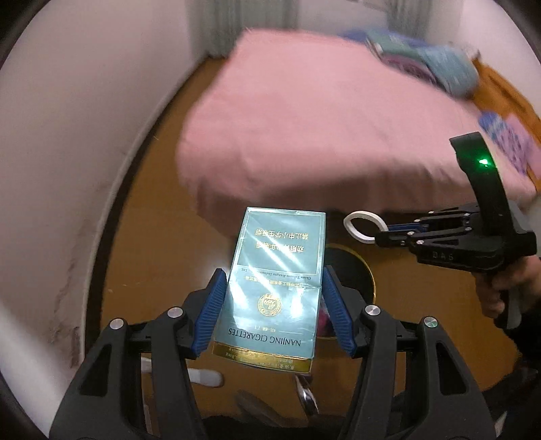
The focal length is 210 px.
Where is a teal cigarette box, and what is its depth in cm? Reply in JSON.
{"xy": [276, 281], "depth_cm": 11.5}
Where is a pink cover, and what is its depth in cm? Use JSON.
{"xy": [321, 118], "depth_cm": 52.6}
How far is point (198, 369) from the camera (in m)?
0.526
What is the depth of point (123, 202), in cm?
86.6
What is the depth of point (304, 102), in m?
0.571
